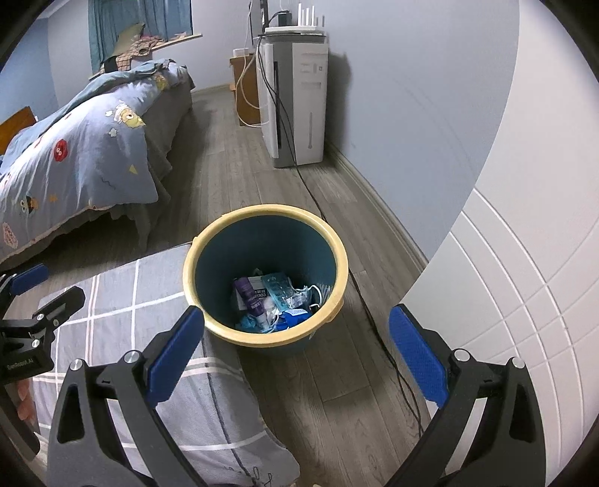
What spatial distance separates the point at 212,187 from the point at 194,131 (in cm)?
84.4

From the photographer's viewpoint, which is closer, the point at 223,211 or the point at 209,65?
the point at 223,211

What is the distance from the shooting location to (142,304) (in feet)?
1.079

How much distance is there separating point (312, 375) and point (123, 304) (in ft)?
1.395

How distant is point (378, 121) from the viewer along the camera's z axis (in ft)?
2.053

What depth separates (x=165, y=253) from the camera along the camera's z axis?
39.7cm

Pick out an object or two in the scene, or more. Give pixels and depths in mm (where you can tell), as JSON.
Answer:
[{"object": "grey checked rug", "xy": [112, 300], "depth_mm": 329}, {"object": "blue patterned quilt", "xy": [75, 157]}, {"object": "white appliance", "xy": [300, 101], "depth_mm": 787}]

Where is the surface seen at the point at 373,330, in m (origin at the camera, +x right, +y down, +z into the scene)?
(0.192, 0.215, 0.530)

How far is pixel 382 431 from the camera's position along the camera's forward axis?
1.197ft

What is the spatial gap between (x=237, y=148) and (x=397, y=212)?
92.4 centimetres

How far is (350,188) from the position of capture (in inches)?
35.57

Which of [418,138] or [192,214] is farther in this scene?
[192,214]

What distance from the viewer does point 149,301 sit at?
33.4cm

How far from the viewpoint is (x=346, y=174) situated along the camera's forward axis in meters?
0.933

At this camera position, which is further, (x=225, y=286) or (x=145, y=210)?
(x=145, y=210)

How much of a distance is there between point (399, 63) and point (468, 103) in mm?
249

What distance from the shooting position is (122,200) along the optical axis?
0.561m

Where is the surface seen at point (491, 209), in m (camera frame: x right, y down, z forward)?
(0.258, -0.048, 0.221)
